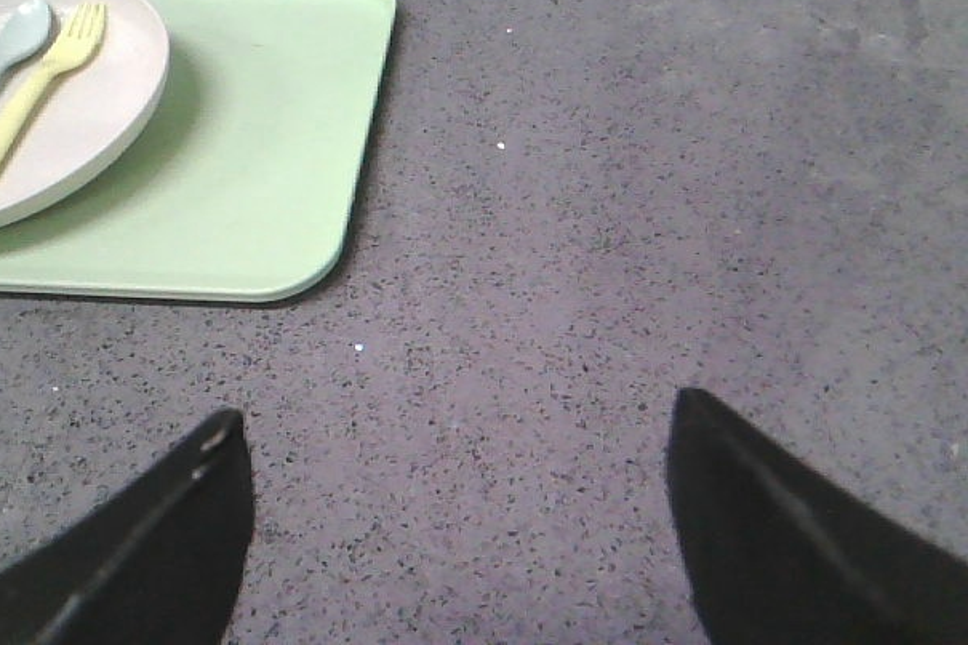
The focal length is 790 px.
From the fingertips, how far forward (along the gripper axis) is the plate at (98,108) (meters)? The plate at (98,108): 0.343 meters.
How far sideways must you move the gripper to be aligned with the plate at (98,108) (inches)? 8.0 inches left, approximately.
